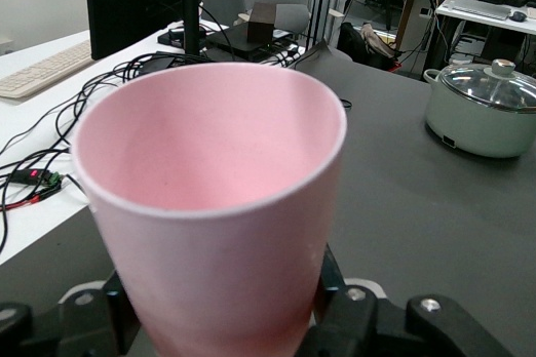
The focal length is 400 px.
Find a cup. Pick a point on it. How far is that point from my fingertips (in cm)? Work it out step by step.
Where the fingertips would meet: pixel (232, 274), depth ~ 16.4 cm
Cup: pixel (207, 161), depth ~ 14.3 cm
Ahead = object depth - fingertip depth = 14.3 - 16.4 = -2.1 cm
Right of the fingertips ~ -0.8 cm
Down from the fingertips ~ -4.9 cm
Total distance = sqrt(ahead**2 + right**2 + down**2) = sqrt((-2.1)**2 + (-0.8)**2 + (-4.9)**2) = 5.4 cm
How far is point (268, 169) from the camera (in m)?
0.142
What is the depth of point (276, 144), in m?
0.136
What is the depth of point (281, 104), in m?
0.131
